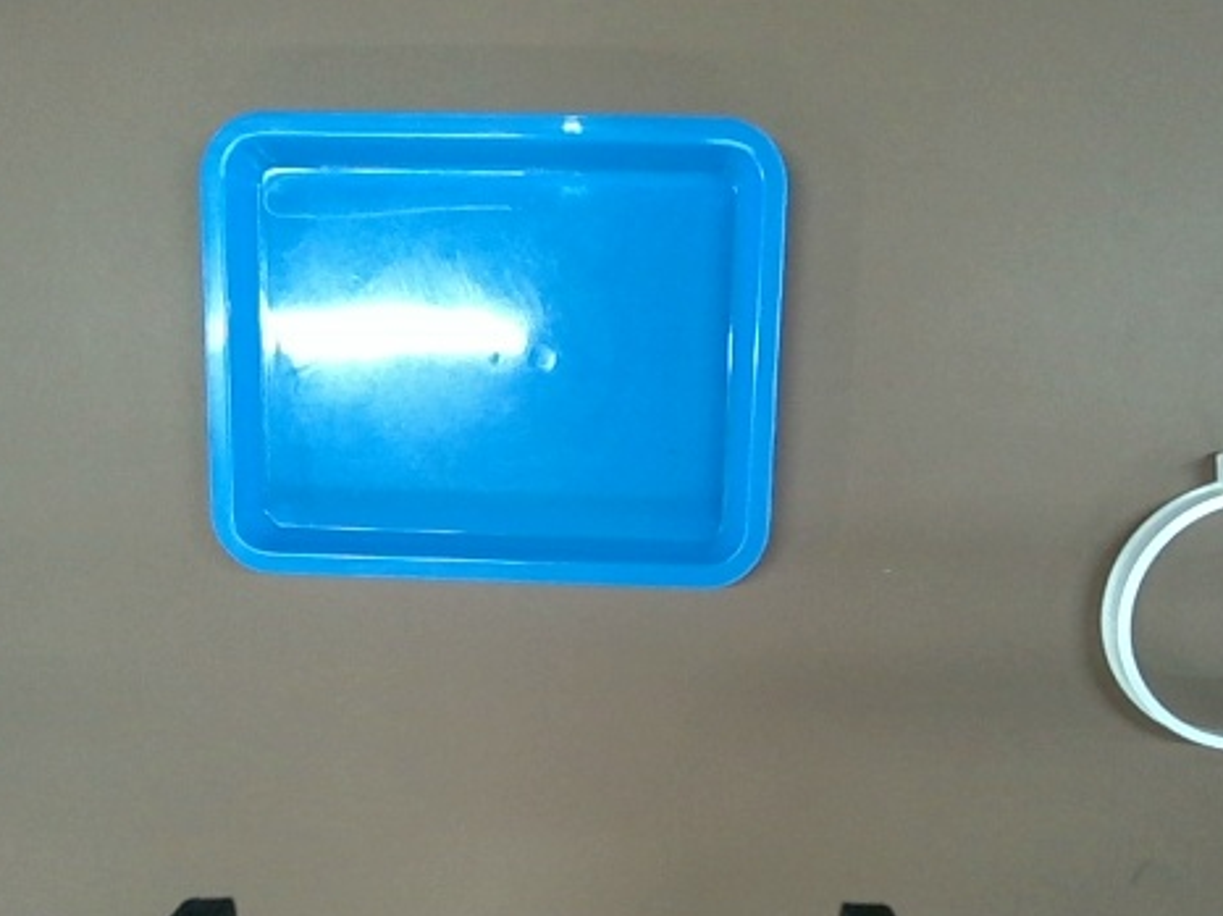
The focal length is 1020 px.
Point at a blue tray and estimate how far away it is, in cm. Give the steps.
Pixel: (497, 326)
Edges: (208, 344), (778, 352)
Span in pixels = sqrt((778 - 208)^2 + (352 - 344)^2) = 570 px
Actual span: about 33.2 cm
Distance = focal length * actual span / span in pixels = 1020 * 33.2 / 570 = 59.4 cm
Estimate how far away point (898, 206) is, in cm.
58.8
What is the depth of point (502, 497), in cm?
62.5
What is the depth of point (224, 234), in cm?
58.3
